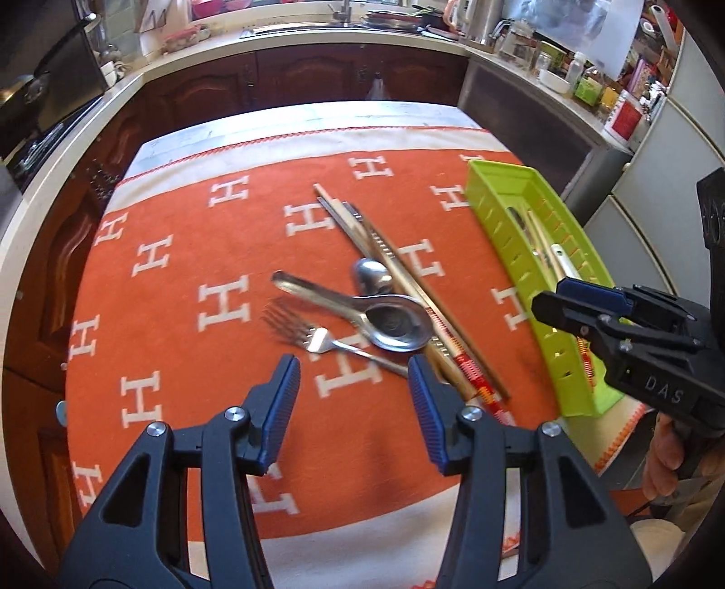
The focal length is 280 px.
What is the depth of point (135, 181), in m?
0.30
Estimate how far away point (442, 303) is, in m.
0.22
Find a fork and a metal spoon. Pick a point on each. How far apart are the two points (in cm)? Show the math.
Fork: pixel (303, 334), depth ≈ 20.5 cm
Metal spoon: pixel (371, 277), depth ≈ 23.0 cm
Gap in the image plane ≈ 6.8 cm
Depth gap = 23.0 − 20.5 = 2.5 cm
Total distance = √(gap in the image plane² + depth gap²) = √(6.8² + 2.5²) = 7.2 cm
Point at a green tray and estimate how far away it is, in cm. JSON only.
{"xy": [502, 182], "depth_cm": 31.0}
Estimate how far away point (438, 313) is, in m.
0.22
